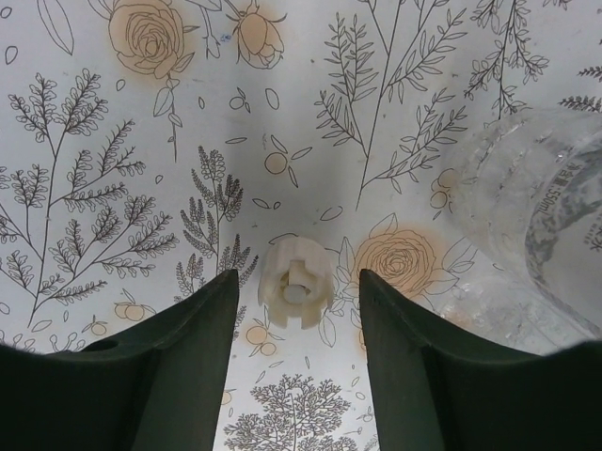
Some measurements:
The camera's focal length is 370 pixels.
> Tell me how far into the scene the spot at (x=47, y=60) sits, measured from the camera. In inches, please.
about 5.1 in
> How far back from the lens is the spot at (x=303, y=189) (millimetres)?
about 160 mm
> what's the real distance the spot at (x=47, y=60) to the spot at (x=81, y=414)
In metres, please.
about 0.133 m
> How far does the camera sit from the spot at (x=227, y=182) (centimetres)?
about 15.5 cm
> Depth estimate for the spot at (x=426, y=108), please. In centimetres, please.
about 15.1 cm
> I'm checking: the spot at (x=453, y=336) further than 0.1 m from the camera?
no
